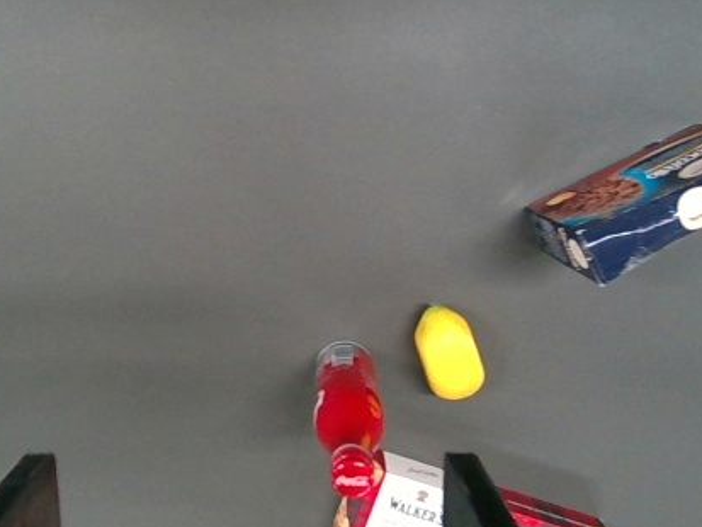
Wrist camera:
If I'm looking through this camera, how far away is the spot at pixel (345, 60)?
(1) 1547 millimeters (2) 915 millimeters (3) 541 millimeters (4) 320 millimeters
(3) 541 millimeters
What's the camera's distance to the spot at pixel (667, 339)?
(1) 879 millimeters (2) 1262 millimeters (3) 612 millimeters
(3) 612 millimeters
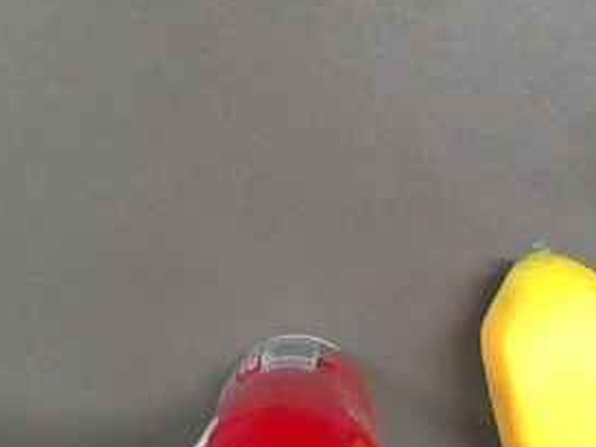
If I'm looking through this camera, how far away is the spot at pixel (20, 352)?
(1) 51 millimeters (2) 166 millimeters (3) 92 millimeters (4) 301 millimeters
(4) 301 millimeters
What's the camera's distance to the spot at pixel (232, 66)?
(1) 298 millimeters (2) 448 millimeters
(1) 298 millimeters
